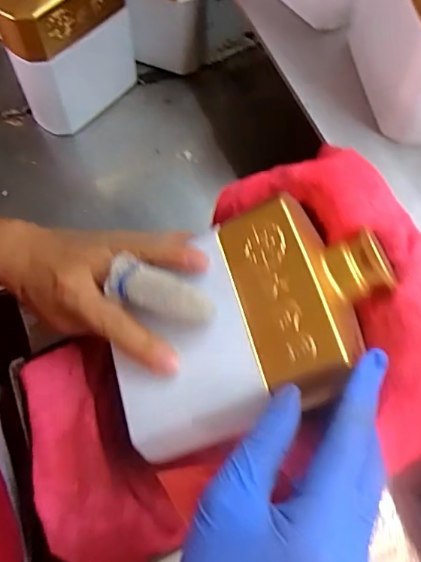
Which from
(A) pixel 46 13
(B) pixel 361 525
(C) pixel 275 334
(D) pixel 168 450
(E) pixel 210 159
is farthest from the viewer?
(E) pixel 210 159

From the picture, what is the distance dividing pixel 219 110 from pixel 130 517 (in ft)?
1.342

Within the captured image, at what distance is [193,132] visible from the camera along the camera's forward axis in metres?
0.485

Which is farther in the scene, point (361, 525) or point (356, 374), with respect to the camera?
point (356, 374)

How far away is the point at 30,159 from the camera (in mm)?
483

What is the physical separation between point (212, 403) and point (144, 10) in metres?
0.378

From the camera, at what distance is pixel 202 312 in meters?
0.275

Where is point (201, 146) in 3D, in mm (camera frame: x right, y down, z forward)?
(-9, -132, 476)

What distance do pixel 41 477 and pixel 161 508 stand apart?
0.245 feet

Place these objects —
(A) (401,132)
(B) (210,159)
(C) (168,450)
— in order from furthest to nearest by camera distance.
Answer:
1. (B) (210,159)
2. (A) (401,132)
3. (C) (168,450)

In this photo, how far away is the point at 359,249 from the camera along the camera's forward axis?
0.261 metres

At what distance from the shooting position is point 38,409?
335 millimetres

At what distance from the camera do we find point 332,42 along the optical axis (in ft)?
1.207

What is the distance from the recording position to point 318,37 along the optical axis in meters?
0.372

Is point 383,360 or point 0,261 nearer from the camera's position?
point 383,360

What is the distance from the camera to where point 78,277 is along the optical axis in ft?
0.999

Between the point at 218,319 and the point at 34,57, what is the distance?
284 mm

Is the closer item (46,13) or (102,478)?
(102,478)

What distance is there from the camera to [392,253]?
0.885 ft

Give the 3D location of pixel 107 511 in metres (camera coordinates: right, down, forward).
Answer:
(-0.061, 0.137, 0.313)

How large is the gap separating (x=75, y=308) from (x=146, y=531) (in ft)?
0.469

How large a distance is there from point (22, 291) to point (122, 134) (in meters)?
0.225

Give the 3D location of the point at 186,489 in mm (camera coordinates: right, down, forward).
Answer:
(-12, 103, 258)
